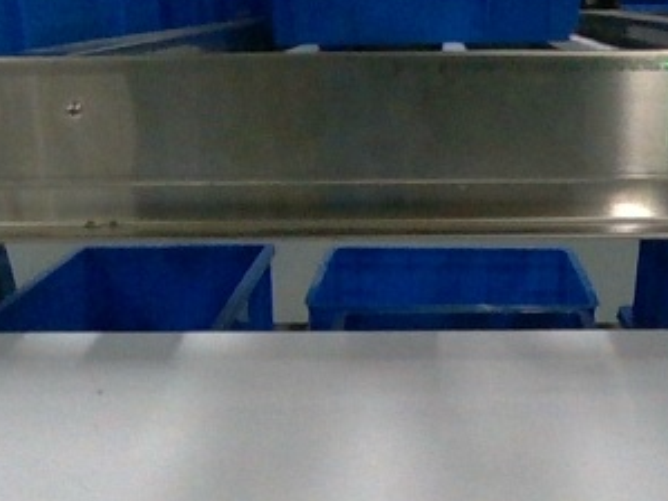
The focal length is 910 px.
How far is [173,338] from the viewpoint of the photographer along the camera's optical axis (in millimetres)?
590

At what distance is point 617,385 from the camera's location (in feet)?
1.659

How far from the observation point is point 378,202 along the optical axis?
512 millimetres

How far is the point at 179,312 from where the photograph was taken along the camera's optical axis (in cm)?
161.9

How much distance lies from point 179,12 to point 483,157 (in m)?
0.547

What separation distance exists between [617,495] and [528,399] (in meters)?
0.094

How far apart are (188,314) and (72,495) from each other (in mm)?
1174

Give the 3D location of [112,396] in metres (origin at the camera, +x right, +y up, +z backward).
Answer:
(-0.125, -0.085, -0.528)

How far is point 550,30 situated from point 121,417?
0.663m

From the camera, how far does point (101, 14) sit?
780 mm

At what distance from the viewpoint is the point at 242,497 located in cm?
43.5

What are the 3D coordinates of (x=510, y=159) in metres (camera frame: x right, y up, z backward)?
(0.096, 0.049, -0.491)

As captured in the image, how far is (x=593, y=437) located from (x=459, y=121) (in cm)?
18.1

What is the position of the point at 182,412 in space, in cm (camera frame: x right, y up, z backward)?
(-8.4, -9.1, -51.0)

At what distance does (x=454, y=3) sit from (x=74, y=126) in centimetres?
56.6

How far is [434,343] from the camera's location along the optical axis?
0.555 meters

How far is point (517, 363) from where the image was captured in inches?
21.04

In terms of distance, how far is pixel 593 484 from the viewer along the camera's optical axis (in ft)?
1.389
